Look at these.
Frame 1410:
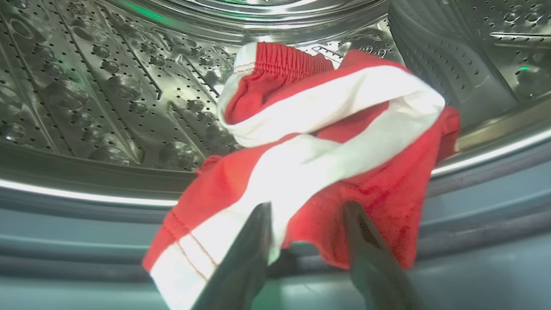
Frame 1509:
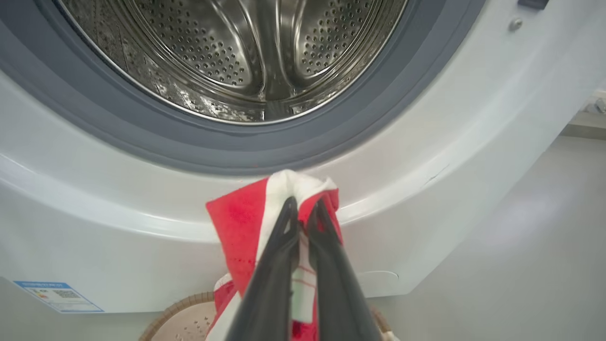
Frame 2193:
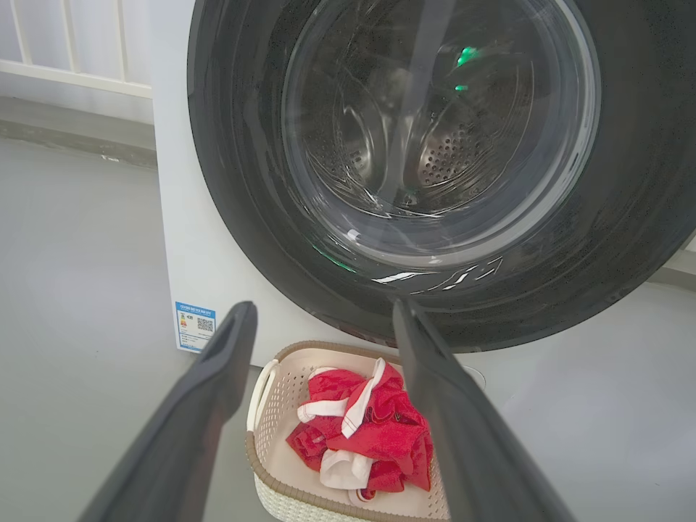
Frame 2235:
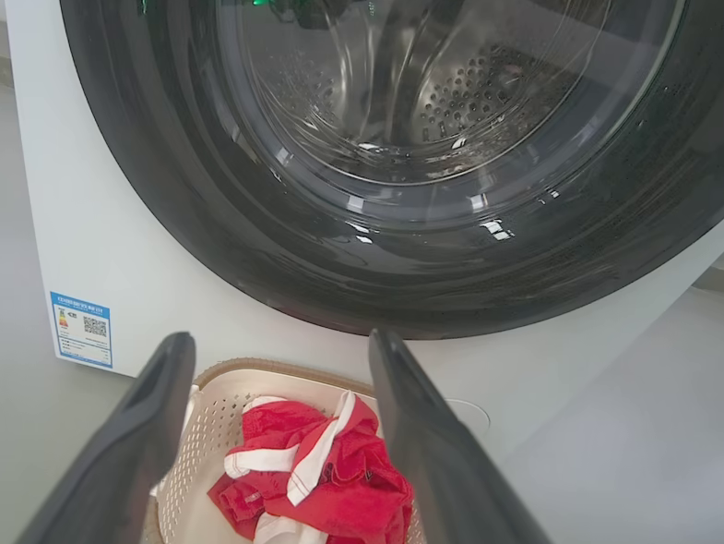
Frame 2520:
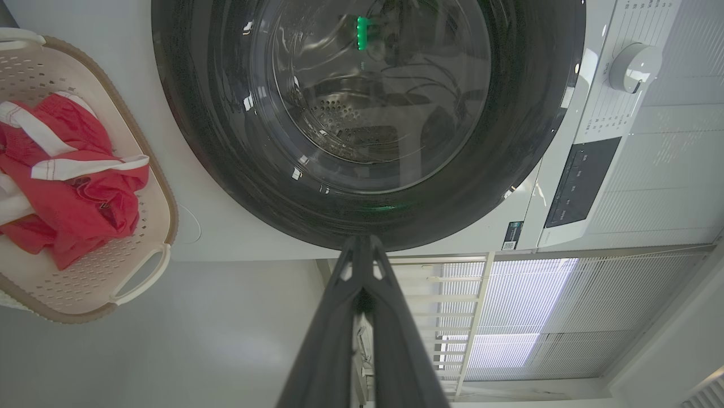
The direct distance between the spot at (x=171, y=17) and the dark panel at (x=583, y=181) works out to 559 millimetres.
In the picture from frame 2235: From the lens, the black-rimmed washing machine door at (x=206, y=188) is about 323 millimetres away.
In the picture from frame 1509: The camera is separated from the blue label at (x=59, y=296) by 285 millimetres.
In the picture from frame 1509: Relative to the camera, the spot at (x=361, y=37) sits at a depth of 431 millimetres.
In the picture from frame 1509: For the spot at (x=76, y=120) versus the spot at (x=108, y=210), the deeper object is the spot at (x=108, y=210).
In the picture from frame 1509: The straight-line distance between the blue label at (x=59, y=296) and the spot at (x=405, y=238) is 454 millimetres.
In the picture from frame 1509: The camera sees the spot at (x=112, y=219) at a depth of 207 millimetres.
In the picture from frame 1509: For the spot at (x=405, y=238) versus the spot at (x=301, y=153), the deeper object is the spot at (x=405, y=238).
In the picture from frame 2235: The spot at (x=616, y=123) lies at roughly 343 millimetres from the camera.
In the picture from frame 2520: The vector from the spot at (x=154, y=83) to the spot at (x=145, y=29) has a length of 60 millimetres.
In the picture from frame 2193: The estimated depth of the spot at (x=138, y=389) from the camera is 541 millimetres.
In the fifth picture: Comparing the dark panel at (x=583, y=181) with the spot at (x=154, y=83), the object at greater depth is the dark panel at (x=583, y=181).
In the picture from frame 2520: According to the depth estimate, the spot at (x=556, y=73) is 284 millimetres from the camera.
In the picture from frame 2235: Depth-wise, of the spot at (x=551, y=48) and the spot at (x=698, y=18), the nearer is the spot at (x=698, y=18).
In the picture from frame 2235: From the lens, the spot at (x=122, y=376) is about 522 millimetres away.
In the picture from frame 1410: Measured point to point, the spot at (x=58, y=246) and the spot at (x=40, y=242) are 6 millimetres apart.
